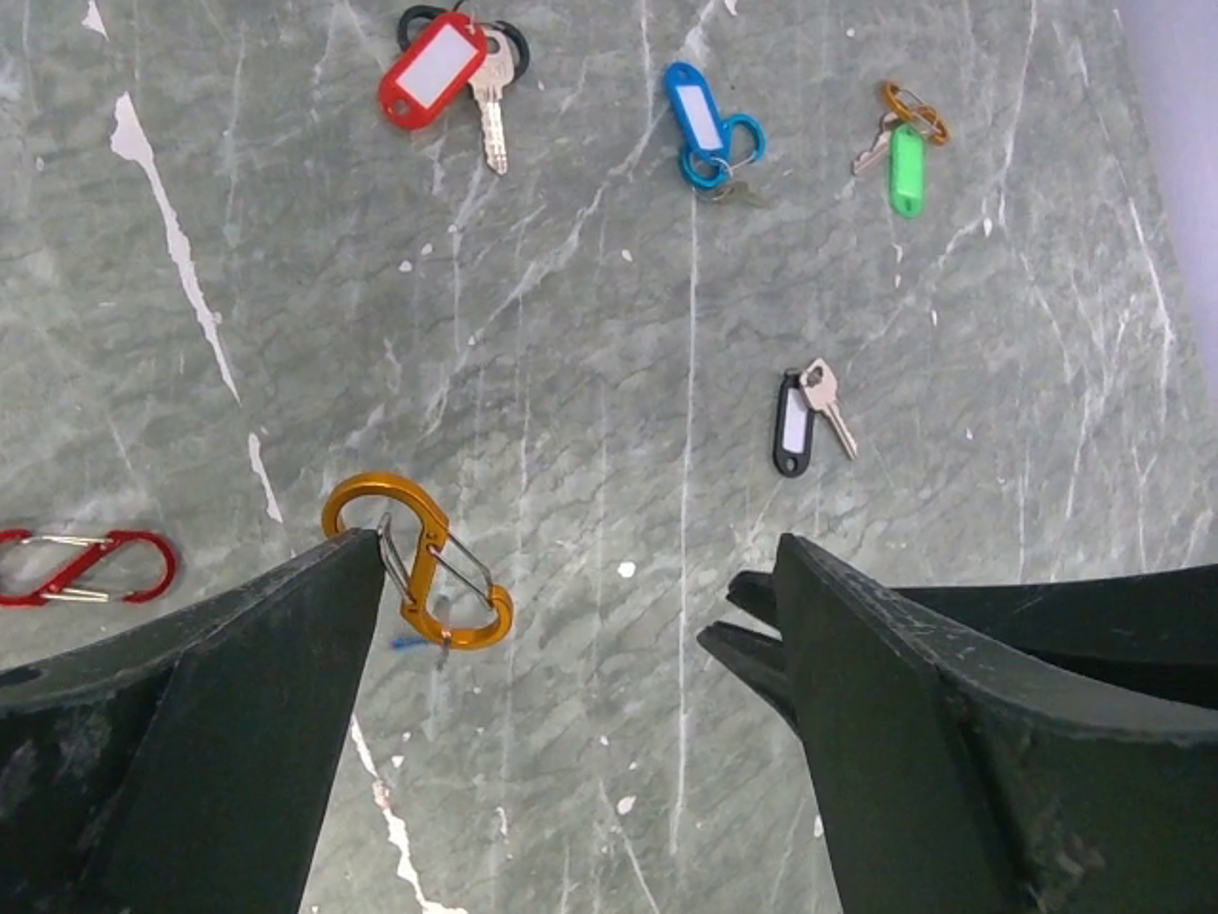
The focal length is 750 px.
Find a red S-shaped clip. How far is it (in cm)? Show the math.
Pixel: (99, 547)
Opposite edges: (88, 537), (88, 600)
Apparent size = 600 - 537 = 63 px
Real size: about 1.9 cm
Depth = focal length * real size / apparent size = 750 * 1.9 / 63 = 22.6 cm
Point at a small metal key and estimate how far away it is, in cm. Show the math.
Pixel: (819, 381)
Opposite edges: (809, 365), (855, 457)
Apparent size = sqrt((855 - 809)^2 + (457 - 365)^2) = 103 px
Real size: about 5.1 cm
Depth = focal length * real size / apparent size = 750 * 5.1 / 103 = 37.1 cm
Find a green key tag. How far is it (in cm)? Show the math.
Pixel: (906, 176)
Opposite edges: (906, 215), (909, 126)
Apparent size = sqrt((909 - 906)^2 + (215 - 126)^2) = 89 px
Real size: about 4.9 cm
Depth = focal length * real size / apparent size = 750 * 4.9 / 89 = 41.3 cm
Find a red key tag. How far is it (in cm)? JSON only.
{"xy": [432, 71], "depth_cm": 27.0}
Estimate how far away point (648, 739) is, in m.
0.31
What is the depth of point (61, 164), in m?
0.23
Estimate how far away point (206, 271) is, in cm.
24.2
